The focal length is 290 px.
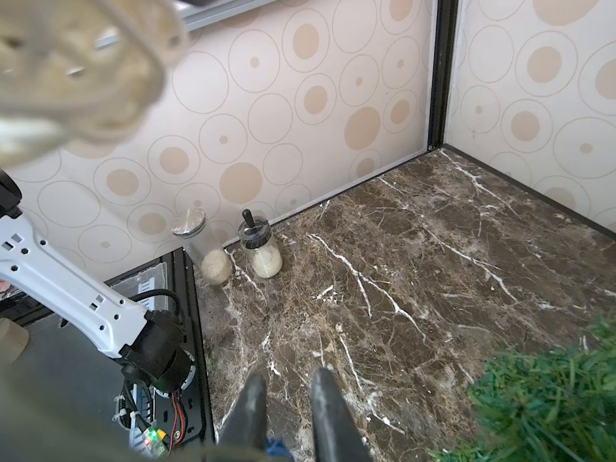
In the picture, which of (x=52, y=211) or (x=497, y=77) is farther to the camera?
(x=497, y=77)

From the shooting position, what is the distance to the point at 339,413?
0.248 ft

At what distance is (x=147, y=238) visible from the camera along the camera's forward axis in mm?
661

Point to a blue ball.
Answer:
(276, 451)

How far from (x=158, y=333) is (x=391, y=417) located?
332 mm

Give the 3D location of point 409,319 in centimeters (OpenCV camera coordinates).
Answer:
(16.2, 13.3, 48.6)

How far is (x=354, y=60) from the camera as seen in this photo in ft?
2.074

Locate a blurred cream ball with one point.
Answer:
(10,54)

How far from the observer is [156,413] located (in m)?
0.444

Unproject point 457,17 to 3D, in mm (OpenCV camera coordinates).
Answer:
(327, -439, 645)

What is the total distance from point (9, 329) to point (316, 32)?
33.70 inches

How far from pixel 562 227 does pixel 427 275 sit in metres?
0.256

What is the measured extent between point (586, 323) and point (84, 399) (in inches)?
31.42

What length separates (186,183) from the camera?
2.053 ft

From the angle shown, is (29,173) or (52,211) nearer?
(29,173)

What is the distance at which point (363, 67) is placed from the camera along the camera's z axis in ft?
2.133

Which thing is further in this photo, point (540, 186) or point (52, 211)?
point (540, 186)

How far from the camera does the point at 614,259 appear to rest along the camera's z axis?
1.627ft

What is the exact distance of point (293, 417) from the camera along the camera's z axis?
41.9cm
